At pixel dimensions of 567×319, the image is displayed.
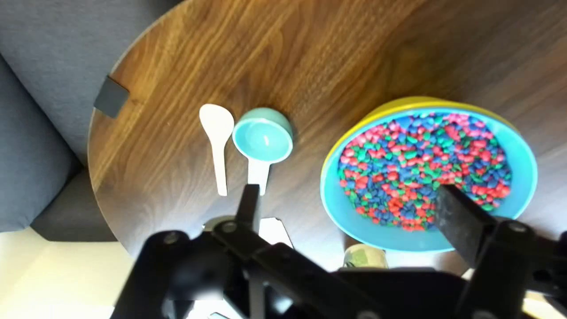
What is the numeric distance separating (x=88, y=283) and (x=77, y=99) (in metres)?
0.753

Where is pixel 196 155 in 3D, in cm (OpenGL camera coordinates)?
(-11.0, 0.6, -40.0)

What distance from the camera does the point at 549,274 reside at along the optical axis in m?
0.112

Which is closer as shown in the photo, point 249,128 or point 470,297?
point 470,297

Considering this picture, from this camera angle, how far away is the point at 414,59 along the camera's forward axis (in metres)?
0.286

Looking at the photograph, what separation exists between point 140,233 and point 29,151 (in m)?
1.005

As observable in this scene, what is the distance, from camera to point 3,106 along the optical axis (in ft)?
3.700

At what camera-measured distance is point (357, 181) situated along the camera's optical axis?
33.0 centimetres

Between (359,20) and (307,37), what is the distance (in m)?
0.046

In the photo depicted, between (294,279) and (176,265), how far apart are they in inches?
1.41

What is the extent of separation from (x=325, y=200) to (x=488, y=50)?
0.190 meters

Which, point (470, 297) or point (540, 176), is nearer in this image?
point (470, 297)

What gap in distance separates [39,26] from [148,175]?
3.115 feet

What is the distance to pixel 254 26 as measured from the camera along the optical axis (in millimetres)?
289

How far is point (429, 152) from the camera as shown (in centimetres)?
29.1

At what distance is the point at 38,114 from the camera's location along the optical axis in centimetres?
124.7

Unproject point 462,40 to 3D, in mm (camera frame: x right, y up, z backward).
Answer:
(147, 101, -271)

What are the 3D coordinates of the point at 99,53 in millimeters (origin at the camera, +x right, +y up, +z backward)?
(-609, 352, -1062)

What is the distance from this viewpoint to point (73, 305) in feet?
4.230

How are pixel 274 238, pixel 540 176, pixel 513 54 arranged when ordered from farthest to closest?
pixel 274 238, pixel 540 176, pixel 513 54

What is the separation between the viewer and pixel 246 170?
0.404 meters

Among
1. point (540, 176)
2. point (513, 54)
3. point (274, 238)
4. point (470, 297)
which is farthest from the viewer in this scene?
point (274, 238)
